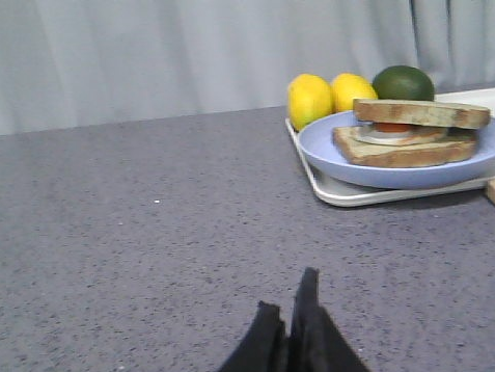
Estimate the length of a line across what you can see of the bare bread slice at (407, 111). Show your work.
Actual size ≈ 13.7 cm
Endpoints: (353, 108), (489, 117)
Size in the image = √((489 − 353)² + (117 − 108)²) = 136 px
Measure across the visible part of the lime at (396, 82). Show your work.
Actual size ≈ 7.7 cm
Endpoints: (373, 81), (433, 84)
Size in the image = √((433 − 373)² + (84 − 81)²) = 60 px
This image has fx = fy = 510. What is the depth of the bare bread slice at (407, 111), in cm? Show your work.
Distance = focal length × actual size ÷ size in the image = 510 × 13.7 ÷ 136 = 51.4 cm
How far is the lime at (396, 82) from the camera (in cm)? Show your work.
Distance = focal length × actual size ÷ size in the image = 510 × 7.7 ÷ 60 = 65.5 cm
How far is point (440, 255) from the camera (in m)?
0.413
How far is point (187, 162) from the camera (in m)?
0.620
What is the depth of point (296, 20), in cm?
72.8
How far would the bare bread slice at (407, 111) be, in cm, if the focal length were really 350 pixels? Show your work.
Distance = focal length × actual size ÷ size in the image = 350 × 13.7 ÷ 136 = 35.3 cm
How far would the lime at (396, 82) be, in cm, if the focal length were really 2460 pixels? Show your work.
Distance = focal length × actual size ÷ size in the image = 2460 × 7.7 ÷ 60 = 315.7 cm
